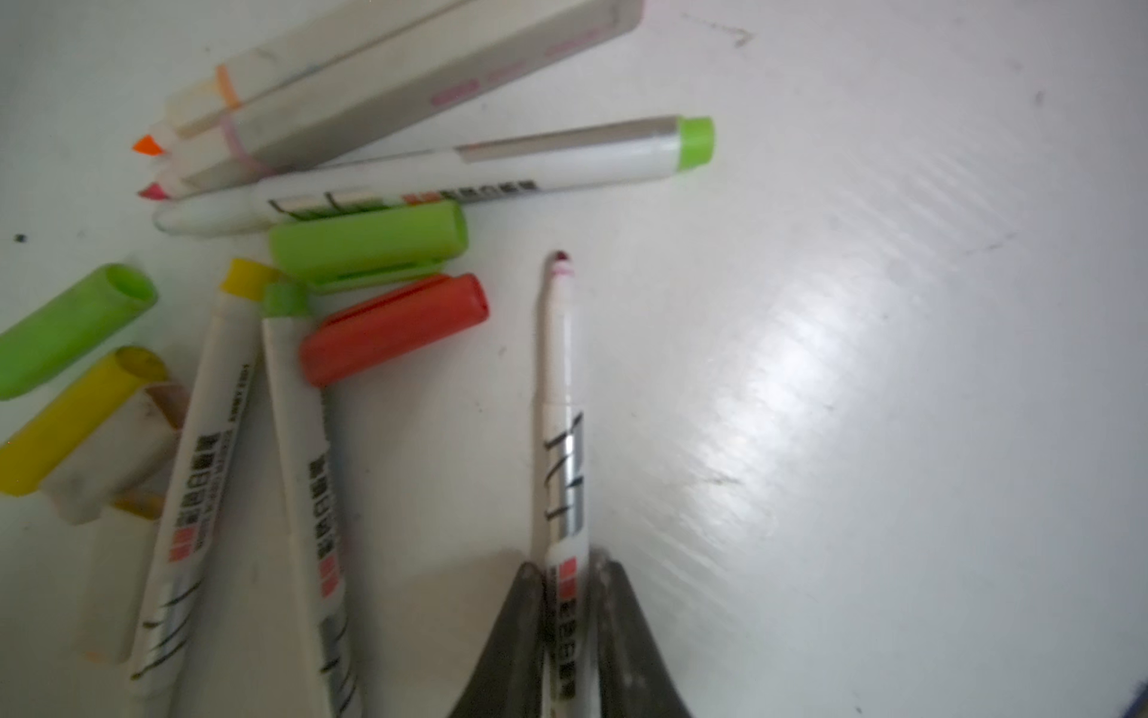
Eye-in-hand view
required jaw opening for the red cap at pixel (416, 315):
1.4 cm
est. distance the white pen at pixel (296, 399) to the yellow cap at pixel (129, 367):
4.2 cm
the green cap at pixel (388, 245) max extent:
4.3 cm
max dimension of the red cap at pixel (416, 315):
4.4 cm
the red cap at pixel (416, 315) distance to camera:
9.0 cm
